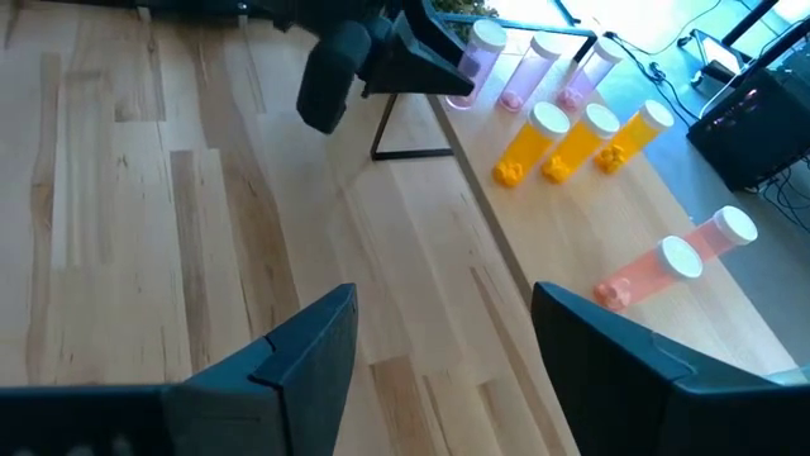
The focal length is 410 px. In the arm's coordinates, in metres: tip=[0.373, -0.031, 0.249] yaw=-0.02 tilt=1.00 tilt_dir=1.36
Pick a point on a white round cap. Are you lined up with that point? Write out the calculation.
White round cap: at (732, 221)
Going straight down, the gripper lands at: (331, 439)
Offset right in the picture ≈ 0.221 m
Offset up in the picture ≈ 0.111 m
Picture right, in the arm's axes = (cos(yaw), sin(yaw)) = (cos(-0.02), sin(-0.02)) = (1.000, -0.020)
Picture up, in the arm's axes = (-sin(yaw), cos(yaw)) = (0.020, 1.000)
Move = offset right × picture right + offset up × picture up = 0.221 × (1.000, -0.020) + 0.111 × (0.020, 1.000) = (0.223, 0.107) m
Goal = tip + move = (0.373, -0.031) + (0.223, 0.107) = (0.596, 0.076) m
Length of the move = √(0.223² + 0.107²) = 0.247 m
Lined up (within 0.02 m)? 0.247 ≥ 0.02, so no
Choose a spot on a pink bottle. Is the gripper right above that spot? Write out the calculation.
Pink bottle: at (671, 265)
Going straight down, the gripper lands at: (331, 439)
Offset right in the picture ≈ 0.161 m
Offset up in the picture ≈ 0.071 m
Picture right, in the arm's axes = (cos(yaw), sin(yaw)) = (cos(-0.02), sin(-0.02)) = (1.000, -0.020)
Picture up, in the arm's axes = (-sin(yaw), cos(yaw)) = (0.020, 1.000)
Move = offset right × picture right + offset up × picture up = 0.161 × (1.000, -0.020) + 0.071 × (0.020, 1.000) = (0.162, 0.068) m
Goal = tip + move = (0.373, -0.031) + (0.162, 0.068) = (0.535, 0.037) m
Length of the move = √(0.162² + 0.068²) = 0.176 m
Lined up (within 0.02 m)? 0.176 ≥ 0.02, so no
